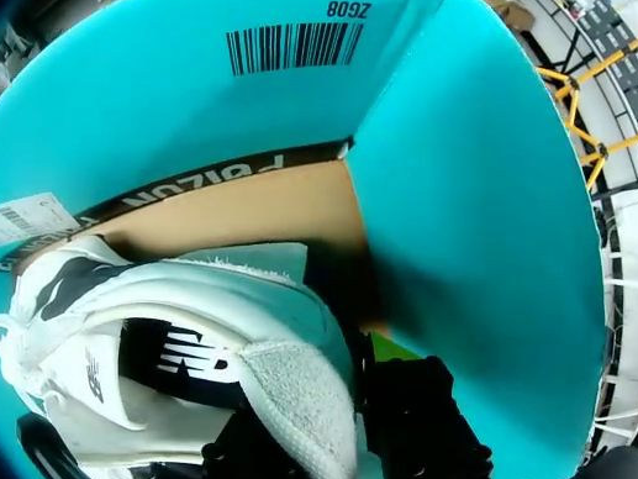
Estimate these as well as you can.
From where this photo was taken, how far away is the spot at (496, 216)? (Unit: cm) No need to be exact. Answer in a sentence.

Relative to the camera, the spot at (496, 216) sits at a depth of 6 centimetres.

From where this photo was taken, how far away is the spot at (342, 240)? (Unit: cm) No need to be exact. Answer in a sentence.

Relative to the camera, the spot at (342, 240) sits at a depth of 18 centimetres.

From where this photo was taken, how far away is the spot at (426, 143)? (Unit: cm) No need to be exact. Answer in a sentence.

Relative to the camera, the spot at (426, 143) sits at a depth of 8 centimetres.

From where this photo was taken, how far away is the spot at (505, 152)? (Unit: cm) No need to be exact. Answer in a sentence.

Relative to the camera, the spot at (505, 152) sits at a depth of 5 centimetres.

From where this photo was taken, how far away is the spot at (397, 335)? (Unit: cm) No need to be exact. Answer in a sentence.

Relative to the camera, the spot at (397, 335) sits at a depth of 16 centimetres.

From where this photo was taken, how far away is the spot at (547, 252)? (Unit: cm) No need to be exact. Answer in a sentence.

Relative to the camera, the spot at (547, 252) sits at a depth of 5 centimetres.

